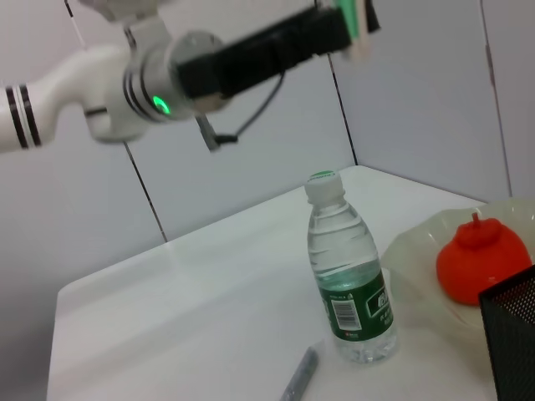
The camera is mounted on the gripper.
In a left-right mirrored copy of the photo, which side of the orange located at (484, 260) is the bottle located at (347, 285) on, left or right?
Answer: right
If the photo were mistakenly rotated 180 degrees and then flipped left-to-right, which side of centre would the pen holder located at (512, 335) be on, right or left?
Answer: right
